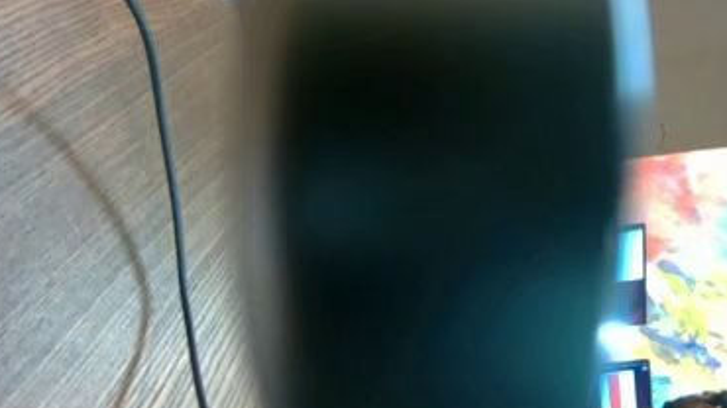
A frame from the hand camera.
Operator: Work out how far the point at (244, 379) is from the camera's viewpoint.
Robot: The point at (244, 379) sits about 40.9cm away.
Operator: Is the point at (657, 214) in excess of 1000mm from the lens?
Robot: Yes
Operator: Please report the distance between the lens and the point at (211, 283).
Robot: 38.2cm from the camera.
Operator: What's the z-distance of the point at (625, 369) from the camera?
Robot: 259.0cm or so.
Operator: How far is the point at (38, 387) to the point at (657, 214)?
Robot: roughly 243.8cm
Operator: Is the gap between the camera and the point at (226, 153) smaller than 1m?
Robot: Yes
